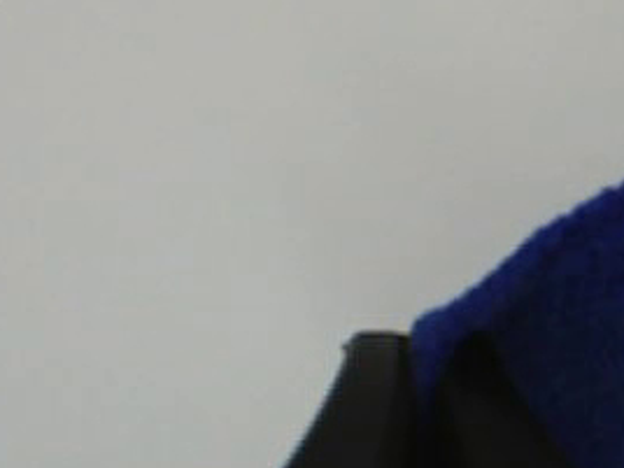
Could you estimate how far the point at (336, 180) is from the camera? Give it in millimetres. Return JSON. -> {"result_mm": 739}
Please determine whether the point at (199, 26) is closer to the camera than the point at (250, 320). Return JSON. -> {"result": false}
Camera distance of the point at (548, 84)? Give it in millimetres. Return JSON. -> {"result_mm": 716}
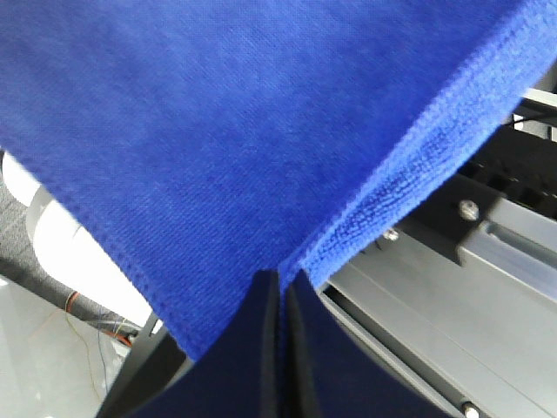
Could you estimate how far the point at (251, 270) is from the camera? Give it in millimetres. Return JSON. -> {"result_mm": 131}
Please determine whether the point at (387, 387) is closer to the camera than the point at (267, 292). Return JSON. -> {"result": true}
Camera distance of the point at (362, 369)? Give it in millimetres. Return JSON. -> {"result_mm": 72}
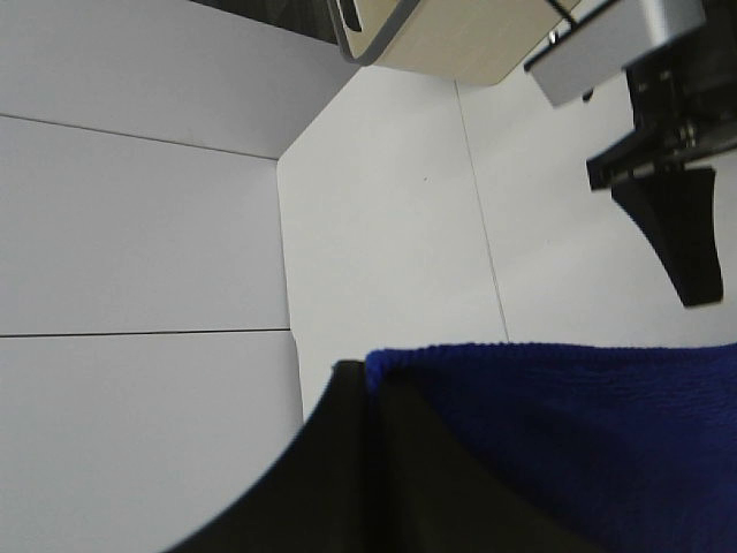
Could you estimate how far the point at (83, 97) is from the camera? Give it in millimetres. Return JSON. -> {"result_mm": 1116}
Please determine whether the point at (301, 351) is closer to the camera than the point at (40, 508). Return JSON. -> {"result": false}
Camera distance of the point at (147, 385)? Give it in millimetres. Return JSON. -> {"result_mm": 1016}
